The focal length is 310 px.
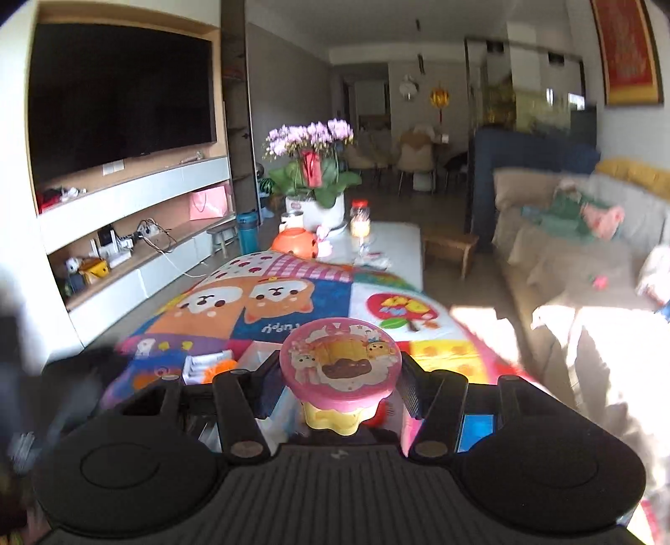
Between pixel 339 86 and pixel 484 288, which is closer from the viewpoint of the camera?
pixel 484 288

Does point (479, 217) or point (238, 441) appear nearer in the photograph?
point (238, 441)

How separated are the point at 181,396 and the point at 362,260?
993mm

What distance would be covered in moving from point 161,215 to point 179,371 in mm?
2113

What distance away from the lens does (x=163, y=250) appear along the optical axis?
1847mm

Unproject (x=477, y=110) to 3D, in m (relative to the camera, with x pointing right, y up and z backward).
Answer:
(1.066, 1.332, -1.990)

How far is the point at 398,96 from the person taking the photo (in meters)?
4.620

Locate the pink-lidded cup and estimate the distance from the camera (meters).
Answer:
(339, 365), 0.117 meters

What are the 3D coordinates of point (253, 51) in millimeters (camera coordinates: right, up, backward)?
(-956, 2569, -2682)

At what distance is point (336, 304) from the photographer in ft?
1.826

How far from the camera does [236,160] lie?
8.532ft

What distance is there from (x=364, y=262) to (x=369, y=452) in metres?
0.986

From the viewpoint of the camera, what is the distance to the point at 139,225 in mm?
1916

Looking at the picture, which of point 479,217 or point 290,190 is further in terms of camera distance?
point 479,217

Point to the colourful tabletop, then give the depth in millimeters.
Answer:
(292, 289), 600 millimeters

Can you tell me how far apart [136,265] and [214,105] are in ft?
4.855

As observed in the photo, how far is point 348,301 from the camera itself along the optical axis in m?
0.566

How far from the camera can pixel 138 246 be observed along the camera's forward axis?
72.96 inches

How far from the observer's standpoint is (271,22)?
2.819 meters
